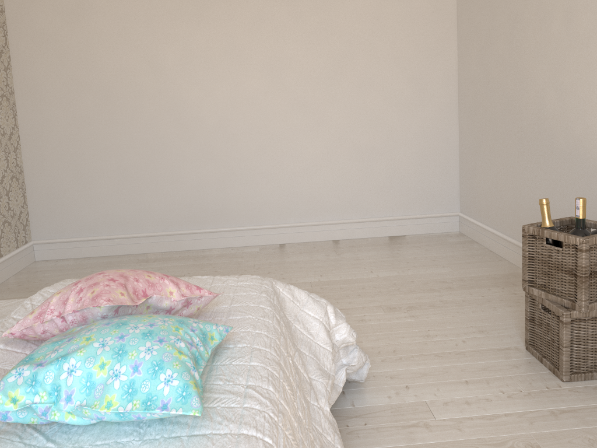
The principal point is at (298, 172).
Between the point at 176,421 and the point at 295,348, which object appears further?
the point at 295,348

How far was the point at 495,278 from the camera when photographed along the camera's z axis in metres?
3.00

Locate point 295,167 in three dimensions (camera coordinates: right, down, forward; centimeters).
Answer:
(-2, -3, 399)

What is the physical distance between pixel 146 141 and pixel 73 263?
3.42 feet

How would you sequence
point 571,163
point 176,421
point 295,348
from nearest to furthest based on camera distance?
point 176,421 < point 295,348 < point 571,163

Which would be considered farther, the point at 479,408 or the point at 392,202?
the point at 392,202

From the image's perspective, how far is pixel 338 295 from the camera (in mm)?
2860

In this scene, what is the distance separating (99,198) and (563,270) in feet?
10.5

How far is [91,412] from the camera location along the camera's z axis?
2.79 feet

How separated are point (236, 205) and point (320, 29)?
1.49 m

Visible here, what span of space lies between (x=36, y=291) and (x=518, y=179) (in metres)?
3.06

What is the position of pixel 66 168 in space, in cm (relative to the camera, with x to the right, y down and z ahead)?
(-174, -3, 387)

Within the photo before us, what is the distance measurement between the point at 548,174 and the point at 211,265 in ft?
7.24

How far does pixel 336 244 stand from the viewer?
393 centimetres

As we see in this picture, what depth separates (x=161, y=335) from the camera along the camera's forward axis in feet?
3.17

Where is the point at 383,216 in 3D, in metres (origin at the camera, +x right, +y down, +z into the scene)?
(0.67, 0.35, 4.09)

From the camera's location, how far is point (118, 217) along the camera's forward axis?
3.94 meters

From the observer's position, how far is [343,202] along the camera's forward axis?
405 cm

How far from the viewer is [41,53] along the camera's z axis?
376 cm

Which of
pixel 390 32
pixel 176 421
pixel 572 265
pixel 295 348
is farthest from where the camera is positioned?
pixel 390 32

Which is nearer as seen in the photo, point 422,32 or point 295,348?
point 295,348

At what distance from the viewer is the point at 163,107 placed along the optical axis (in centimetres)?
387

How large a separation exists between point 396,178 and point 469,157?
57 cm
